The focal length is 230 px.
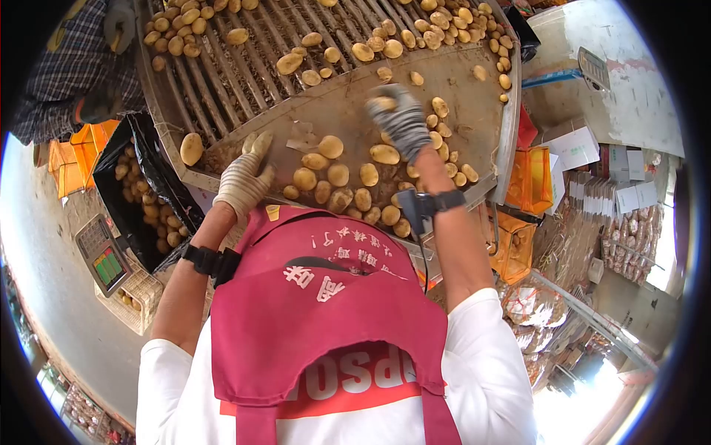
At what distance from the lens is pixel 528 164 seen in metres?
0.70

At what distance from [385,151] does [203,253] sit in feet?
1.21

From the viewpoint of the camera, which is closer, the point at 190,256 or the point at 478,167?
the point at 190,256

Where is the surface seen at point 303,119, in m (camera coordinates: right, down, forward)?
(-0.081, -0.196, 0.404)

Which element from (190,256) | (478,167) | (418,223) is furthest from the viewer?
(478,167)

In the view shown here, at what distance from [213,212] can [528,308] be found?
1.63 meters

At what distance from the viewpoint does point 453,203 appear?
305mm

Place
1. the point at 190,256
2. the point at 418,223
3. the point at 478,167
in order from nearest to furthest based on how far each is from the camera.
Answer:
the point at 190,256 < the point at 418,223 < the point at 478,167

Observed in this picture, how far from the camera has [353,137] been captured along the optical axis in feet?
1.46

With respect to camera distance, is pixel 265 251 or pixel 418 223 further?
pixel 418 223

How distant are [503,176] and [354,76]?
46.4 cm

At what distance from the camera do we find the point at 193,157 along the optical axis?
32.9 cm

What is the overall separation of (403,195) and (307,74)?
0.930 feet

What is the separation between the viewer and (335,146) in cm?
40.8

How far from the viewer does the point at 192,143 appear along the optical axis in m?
0.31

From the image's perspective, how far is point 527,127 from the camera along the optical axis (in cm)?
71.3

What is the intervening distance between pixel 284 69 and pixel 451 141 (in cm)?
41.5

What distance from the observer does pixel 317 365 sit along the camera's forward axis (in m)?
0.16

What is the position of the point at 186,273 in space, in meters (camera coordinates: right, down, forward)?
(-0.215, 0.072, 0.245)

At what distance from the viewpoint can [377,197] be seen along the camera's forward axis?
1.594ft

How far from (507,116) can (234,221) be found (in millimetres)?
721

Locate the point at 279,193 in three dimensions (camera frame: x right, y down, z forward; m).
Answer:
(-0.129, -0.052, 0.428)

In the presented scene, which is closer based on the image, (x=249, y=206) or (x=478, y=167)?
(x=249, y=206)
